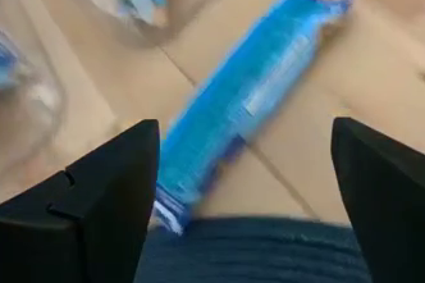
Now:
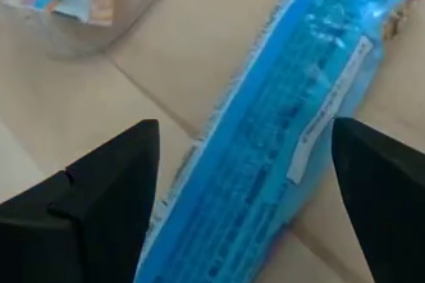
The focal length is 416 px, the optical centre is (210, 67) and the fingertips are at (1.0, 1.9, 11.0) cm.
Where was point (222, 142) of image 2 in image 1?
[212, 89]
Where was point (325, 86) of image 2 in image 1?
[276, 61]
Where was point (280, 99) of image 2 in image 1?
[249, 67]
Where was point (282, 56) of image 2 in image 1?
[254, 44]
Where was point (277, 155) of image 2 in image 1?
[241, 95]
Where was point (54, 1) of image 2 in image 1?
[133, 11]
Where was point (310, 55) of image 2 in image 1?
[270, 44]
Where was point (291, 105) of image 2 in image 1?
[254, 68]
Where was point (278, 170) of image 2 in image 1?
[239, 103]
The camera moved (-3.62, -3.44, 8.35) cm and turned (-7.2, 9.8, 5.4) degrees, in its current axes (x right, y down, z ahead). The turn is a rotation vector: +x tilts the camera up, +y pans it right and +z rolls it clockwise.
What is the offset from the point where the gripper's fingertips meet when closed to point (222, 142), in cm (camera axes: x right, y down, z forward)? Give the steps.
Match in image 1: (212, 89)
Lens distortion: small
Corrected for the turn = (212, 89) rotated by (7.2, -9.8, -5.4) degrees = (140, 40)
Disparity in y = 40 − 142 = -102 px
Pixels from centre = 40 − 67 = -27 px
Depth = (focal length × move down − pixels from centre × move ahead) ÷ disparity = (416 × (-3.44) − (-27) × 8.35) ÷ (-102) = (-1431.04 − (-225.45)) ÷ (-102) = -1205.59 ÷ (-102) = 11.8 cm
Right of the camera = (x − centre x) × depth ÷ focal length = (222 − 210) × 11.8 ÷ 416 = 0.3 cm
Down from the camera = (y − centre y) × depth ÷ focal length = (142 − 67) × 11.8 ÷ 416 = 2.1 cm
Offset = (right, down, depth) − fingertips = (0.3, 2.1, 11.8) − (1.0, 1.9, 11.0) = (-0.7, 0.2, 0.8) cm
Would the fingertips close on that exact spot? maybe
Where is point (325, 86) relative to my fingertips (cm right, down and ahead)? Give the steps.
Match in image 1: (276, 61)
Lens distortion: small
Corrected for the turn = (276, 61) rotated by (7.2, -9.8, -5.4) degrees = (201, 6)
Disparity in x = 201 − 325 = -124 px
Pixels from centre = 201 − 210 = -9 px
Depth = (focal length × move right − pixels from centre × move ahead) ÷ disparity = (416 × (-3.62) − (-9) × 8.35) ÷ (-124) = (-1505.92 − (-75.15)) ÷ (-124) = -1430.77 ÷ (-124) = 11.5 cm
Right of the camera = (x − centre x) × depth ÷ focal length = (325 − 210) × 11.5 ÷ 416 = 3.2 cm
Down from the camera = (y − centre y) × depth ÷ focal length = (86 − 67) × 11.5 ÷ 416 = 0.5 cm
Offset = (right, down, depth) − fingertips = (3.2, 0.5, 11.5) − (1.0, 1.9, 11.0) = (2.2, -1.4, 0.5) cm
Would the fingertips close on that exact spot? maybe
